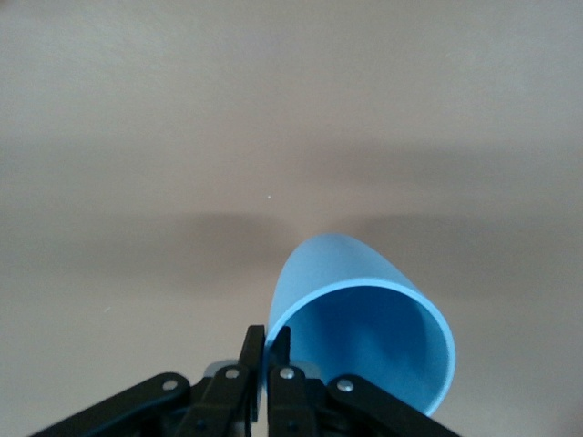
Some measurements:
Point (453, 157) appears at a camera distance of 0.301m.
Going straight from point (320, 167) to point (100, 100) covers 0.187m.
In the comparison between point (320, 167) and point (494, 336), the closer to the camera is point (320, 167).
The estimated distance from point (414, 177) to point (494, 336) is 0.200m.
